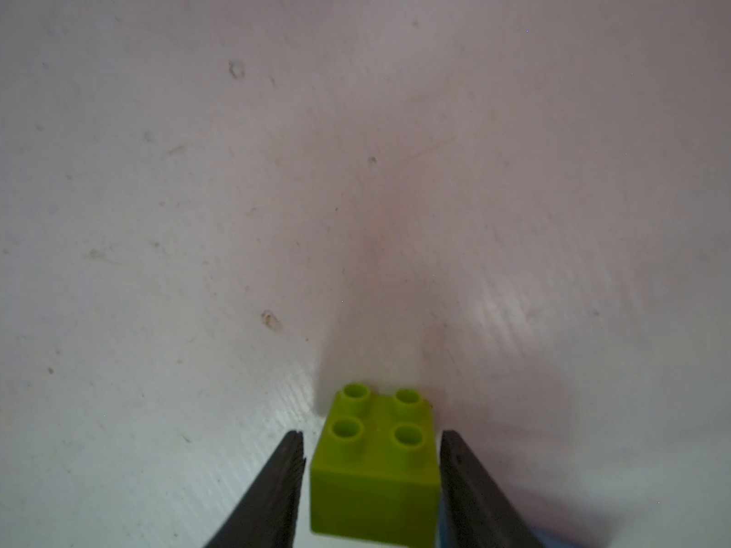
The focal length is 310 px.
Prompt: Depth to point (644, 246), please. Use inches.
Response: It's 3.3 in away.

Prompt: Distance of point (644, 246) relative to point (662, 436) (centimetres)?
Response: Estimated: 5.7 cm.

